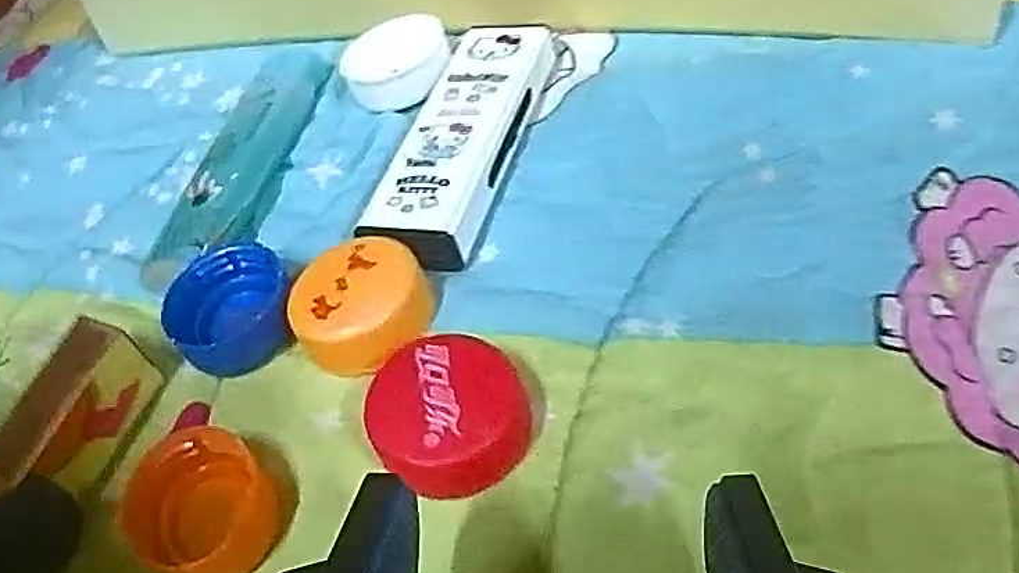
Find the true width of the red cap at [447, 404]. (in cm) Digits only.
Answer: 2.9
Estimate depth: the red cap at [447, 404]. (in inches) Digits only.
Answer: 5.9
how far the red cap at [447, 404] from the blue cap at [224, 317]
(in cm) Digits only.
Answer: 6.6
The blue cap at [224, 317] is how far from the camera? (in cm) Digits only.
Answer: 18.2
